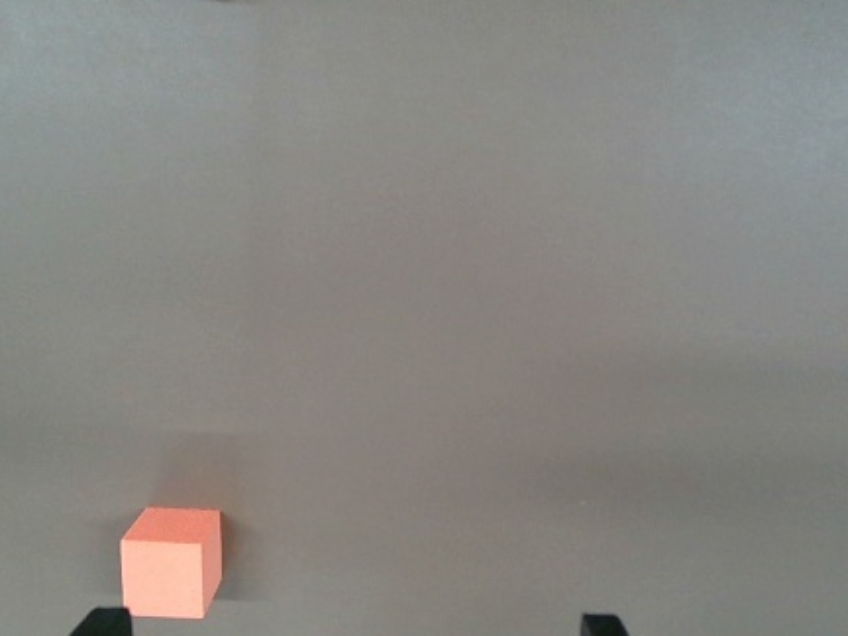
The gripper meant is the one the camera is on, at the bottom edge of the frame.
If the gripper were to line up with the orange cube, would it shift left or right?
left

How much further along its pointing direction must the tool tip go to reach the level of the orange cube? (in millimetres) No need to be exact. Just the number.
389

